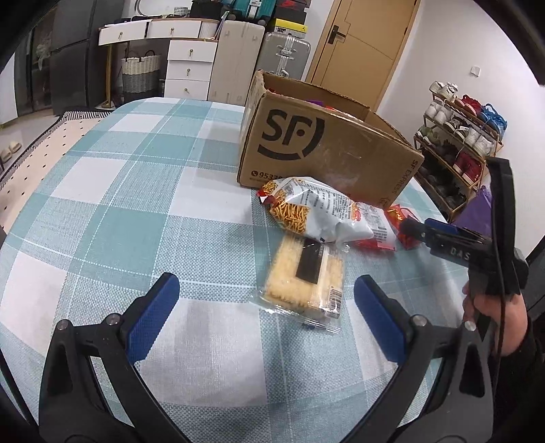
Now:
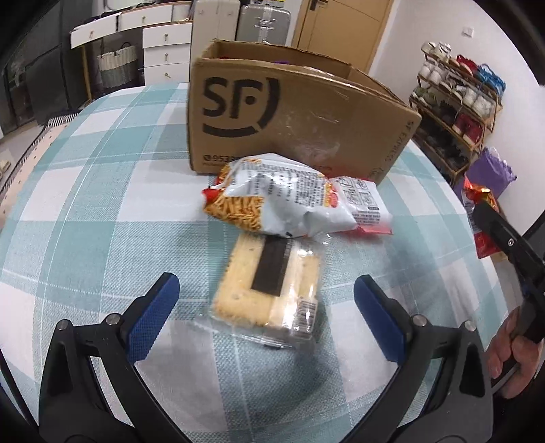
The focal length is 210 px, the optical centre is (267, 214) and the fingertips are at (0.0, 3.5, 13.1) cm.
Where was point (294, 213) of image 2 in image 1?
[330, 222]
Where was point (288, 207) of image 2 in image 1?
[326, 217]
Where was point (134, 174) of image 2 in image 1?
[182, 177]
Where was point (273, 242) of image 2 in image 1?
[309, 244]
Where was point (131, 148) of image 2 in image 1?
[176, 153]
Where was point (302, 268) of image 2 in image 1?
[331, 266]
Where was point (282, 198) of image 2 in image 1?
[323, 210]
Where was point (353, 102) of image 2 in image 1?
[374, 143]
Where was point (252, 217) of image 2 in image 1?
[300, 221]
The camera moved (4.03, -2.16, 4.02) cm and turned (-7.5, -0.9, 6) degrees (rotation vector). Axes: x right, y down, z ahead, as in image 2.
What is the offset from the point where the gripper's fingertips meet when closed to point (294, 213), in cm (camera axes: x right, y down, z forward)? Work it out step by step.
Match in image 1: (330, 222)
Lens distortion: small
Without the rotation = (330, 222) rotated by (7.5, 0.9, -6) degrees = (333, 188)
Parallax in x = 333 - 294 = 39 px
Pixels from centre = 333 - 267 = 66 px
Depth = (focal length * move right - pixels from centre * move ahead) / parallax = (210 * 4.03 - 66 * 4.02) / 39 = (846.3 - 265.32) / 39 = 580.98 / 39 = 14.9 cm
Right of the camera = (x - centre x) * depth / focal length = (294 - 267) * 14.9 / 210 = 1.9 cm
Down from the camera = (y - centre y) * depth / focal length = (213 - 214) * 14.9 / 210 = -0.1 cm
Offset = (right, down, depth) - fingertips = (1.9, -0.1, 14.9) - (0.0, 3.5, 13.1) = (1.9, -3.6, 1.8) cm
Between the fingers? no
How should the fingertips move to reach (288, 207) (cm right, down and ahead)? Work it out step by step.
Match in image 1: (326, 217)
Lens distortion: small
Without the rotation = (326, 217) rotated by (7.5, 0.9, -6) degrees = (329, 183)
Parallax in x = 329 - 288 = 41 px
Pixels from centre = 329 - 267 = 62 px
Depth = (focal length * move right - pixels from centre * move ahead) / parallax = (210 * 4.03 - 62 * 4.02) / 41 = (846.3 - 249.24) / 41 = 597.06 / 41 = 14.6 cm
Right of the camera = (x - centre x) * depth / focal length = (288 - 267) * 14.6 / 210 = 1.5 cm
Down from the camera = (y - centre y) * depth / focal length = (207 - 214) * 14.6 / 210 = -0.5 cm
Offset = (right, down, depth) - fingertips = (1.5, -0.5, 14.6) - (0.0, 3.5, 13.1) = (1.5, -4.0, 1.5) cm
Between the fingers? no
